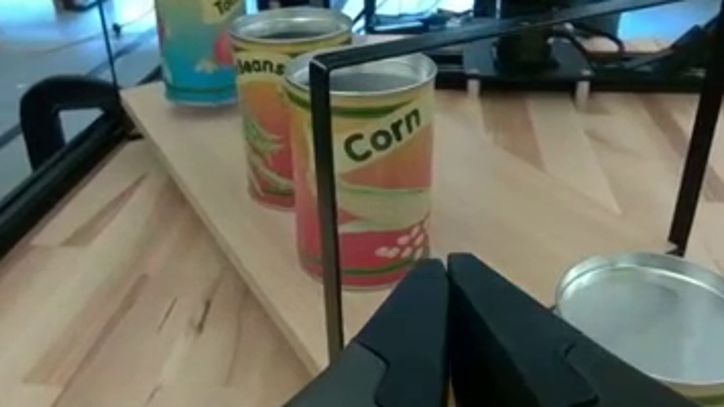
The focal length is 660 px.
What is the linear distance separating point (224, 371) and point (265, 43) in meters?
0.164

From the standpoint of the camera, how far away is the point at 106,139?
21.57 inches

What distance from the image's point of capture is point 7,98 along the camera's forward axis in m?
2.849

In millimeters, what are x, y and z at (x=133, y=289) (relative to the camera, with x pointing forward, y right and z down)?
(393, -134, 50)

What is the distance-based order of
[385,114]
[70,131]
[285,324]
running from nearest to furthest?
[385,114], [285,324], [70,131]

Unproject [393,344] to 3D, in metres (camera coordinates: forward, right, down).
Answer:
(0.074, 0.004, 0.016)

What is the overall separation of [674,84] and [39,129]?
0.601 m

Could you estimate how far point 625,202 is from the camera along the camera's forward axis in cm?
46.6

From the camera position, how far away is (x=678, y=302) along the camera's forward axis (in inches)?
8.93

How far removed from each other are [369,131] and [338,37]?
3.31 inches

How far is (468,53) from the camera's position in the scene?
68.2 cm

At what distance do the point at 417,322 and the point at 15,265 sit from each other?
403 mm

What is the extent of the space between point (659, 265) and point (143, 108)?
40.4cm

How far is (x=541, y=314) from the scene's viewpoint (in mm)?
82

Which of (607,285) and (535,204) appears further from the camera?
(535,204)

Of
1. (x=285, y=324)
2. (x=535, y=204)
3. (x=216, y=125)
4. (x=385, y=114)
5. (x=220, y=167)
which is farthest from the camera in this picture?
(x=216, y=125)

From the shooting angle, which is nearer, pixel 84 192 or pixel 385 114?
pixel 385 114

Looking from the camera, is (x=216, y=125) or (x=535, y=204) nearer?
(x=535, y=204)

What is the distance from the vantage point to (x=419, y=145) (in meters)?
0.288

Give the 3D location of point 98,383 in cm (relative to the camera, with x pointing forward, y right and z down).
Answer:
(33.0, -12.9, 8.8)

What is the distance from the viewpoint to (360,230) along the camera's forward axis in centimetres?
29.4

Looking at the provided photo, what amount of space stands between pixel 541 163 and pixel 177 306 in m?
0.297

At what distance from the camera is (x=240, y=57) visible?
33.8cm
